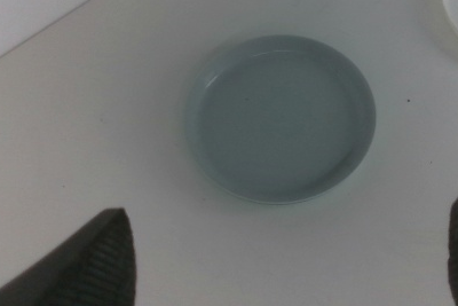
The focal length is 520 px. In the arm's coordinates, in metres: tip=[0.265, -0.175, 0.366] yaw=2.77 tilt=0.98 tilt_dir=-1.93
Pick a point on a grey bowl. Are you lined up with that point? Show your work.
Grey bowl: pixel (281, 118)
Where the gripper would land if lowered straight down: below the image
Offset right in the image ≈ -0.012 m
Offset up in the image ≈ 0.251 m
Image right, in the arm's axes = (cos(yaw), sin(yaw)) = (cos(2.77), sin(2.77)) = (-0.932, 0.363)
Image up, in the arm's axes = (-sin(yaw), cos(yaw)) = (-0.363, -0.932)
Move = offset right × image right + offset up × image up = -0.012 × (-0.932, 0.363) + 0.251 × (-0.363, -0.932) = (-0.080, -0.238) m
Goal = tip + move = (0.265, -0.175) + (-0.080, -0.238) = (0.185, -0.413) m
Distance to move = √((-0.080)² + (-0.238)²) = 0.251 m
Lined up (within 0.02 m)? 0.251 ≥ 0.02, so no
